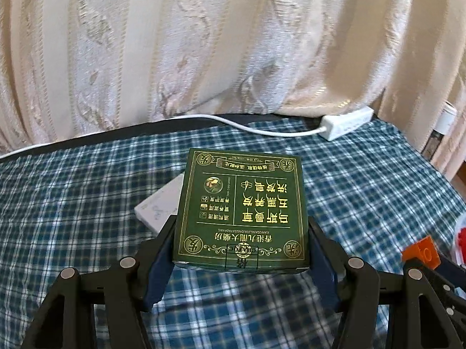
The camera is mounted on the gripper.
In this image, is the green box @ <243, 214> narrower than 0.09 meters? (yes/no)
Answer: yes
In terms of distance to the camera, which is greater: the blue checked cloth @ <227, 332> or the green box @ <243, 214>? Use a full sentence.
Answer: Between the blue checked cloth @ <227, 332> and the green box @ <243, 214>, the more distant from the lens is the blue checked cloth.
